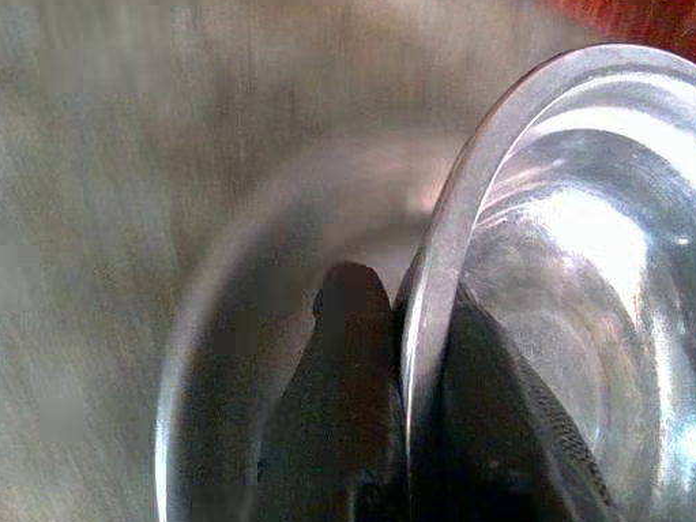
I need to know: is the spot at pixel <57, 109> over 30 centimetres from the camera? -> No
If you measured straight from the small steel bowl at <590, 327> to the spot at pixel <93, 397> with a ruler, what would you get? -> 12.2 centimetres
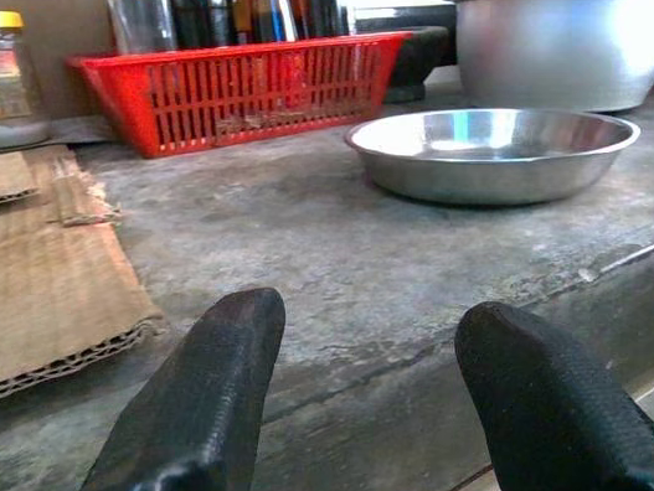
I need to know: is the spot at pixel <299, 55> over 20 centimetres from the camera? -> Yes
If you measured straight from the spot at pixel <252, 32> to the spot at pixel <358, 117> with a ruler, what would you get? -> 13.2 centimetres
